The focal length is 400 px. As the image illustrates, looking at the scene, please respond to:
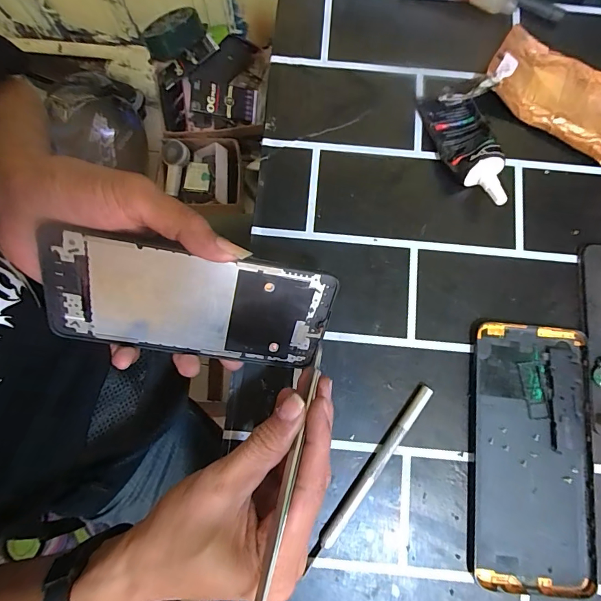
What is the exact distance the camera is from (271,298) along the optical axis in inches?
9.22

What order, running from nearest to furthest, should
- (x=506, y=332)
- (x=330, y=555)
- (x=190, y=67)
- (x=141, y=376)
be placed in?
1. (x=330, y=555)
2. (x=506, y=332)
3. (x=141, y=376)
4. (x=190, y=67)

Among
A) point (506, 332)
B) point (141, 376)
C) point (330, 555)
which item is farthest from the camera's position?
point (141, 376)

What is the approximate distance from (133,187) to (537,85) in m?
0.308

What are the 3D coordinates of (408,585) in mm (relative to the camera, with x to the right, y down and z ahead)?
(67, 176, 245)

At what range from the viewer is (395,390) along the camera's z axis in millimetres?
267

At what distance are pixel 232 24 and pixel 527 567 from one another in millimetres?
1259

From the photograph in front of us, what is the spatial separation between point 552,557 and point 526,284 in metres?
0.175

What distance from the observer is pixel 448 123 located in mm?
294

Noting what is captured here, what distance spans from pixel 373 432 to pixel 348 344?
6.0 cm

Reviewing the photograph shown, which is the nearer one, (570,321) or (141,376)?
(570,321)

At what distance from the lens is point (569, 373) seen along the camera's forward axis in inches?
10.50

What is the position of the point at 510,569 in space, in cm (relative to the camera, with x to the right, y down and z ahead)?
(13.0, 16.6, 24.6)

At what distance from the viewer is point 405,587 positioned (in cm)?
24.5

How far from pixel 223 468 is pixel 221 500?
1.5cm

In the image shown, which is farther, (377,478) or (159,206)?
(377,478)

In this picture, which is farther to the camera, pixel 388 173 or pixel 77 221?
pixel 388 173

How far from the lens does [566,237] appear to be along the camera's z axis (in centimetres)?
28.7

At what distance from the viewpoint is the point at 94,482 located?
419mm

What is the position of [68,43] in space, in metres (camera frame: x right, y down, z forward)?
(-0.618, -0.686, 1.061)

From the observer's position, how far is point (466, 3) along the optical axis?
31.9cm

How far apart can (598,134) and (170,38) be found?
1.071 m

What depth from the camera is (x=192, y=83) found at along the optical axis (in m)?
0.997
